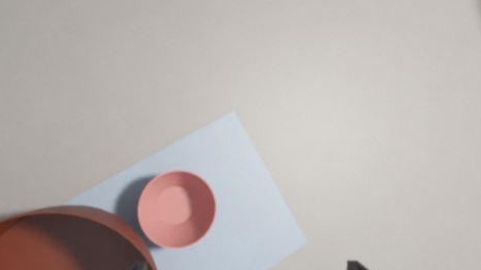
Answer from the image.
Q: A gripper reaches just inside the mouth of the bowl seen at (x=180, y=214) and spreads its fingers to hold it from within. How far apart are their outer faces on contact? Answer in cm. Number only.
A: 9
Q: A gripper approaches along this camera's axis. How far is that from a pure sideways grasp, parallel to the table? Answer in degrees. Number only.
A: 75
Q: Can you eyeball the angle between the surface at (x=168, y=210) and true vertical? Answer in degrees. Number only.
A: 90
